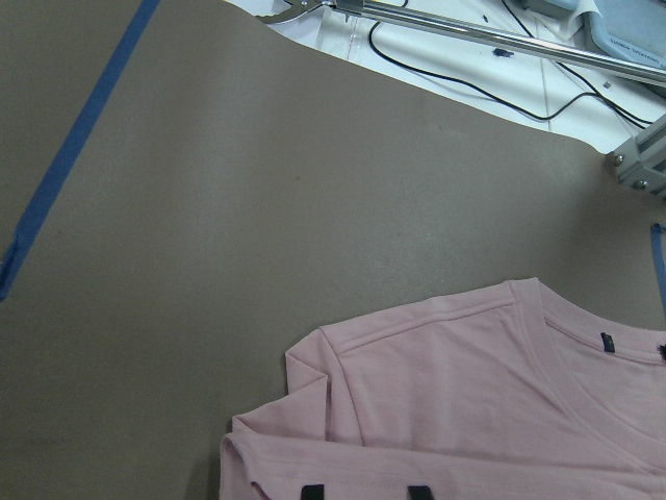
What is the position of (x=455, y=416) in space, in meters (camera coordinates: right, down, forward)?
(0.064, 0.086, 0.255)

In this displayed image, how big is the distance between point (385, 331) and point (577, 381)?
12.5cm

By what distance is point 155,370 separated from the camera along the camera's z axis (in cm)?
22.1

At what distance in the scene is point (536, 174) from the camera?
36.3 cm

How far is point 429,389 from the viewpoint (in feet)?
0.848

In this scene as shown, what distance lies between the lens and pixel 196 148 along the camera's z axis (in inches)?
11.10

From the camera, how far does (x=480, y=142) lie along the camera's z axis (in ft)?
1.183

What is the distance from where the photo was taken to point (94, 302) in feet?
0.743

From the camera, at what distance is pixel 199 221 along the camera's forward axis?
26.2 centimetres

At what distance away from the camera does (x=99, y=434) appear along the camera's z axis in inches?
8.00

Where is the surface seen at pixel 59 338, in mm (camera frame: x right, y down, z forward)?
(-122, 38, 215)

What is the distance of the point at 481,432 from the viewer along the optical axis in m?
0.256

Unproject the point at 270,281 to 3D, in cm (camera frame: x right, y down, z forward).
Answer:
(-3.4, 1.5, 25.8)

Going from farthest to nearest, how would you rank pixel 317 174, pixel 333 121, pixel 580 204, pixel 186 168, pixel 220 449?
1. pixel 580 204
2. pixel 333 121
3. pixel 317 174
4. pixel 186 168
5. pixel 220 449

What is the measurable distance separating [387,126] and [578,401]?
0.696 ft

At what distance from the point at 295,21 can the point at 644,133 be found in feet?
1.127

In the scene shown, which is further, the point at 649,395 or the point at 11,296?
the point at 649,395

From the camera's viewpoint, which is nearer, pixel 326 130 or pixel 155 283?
pixel 155 283

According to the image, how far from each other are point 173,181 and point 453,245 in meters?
0.173

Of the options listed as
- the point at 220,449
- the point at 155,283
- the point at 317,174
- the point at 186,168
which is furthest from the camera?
the point at 317,174

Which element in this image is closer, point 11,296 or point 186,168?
point 11,296

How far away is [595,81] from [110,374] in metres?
0.691
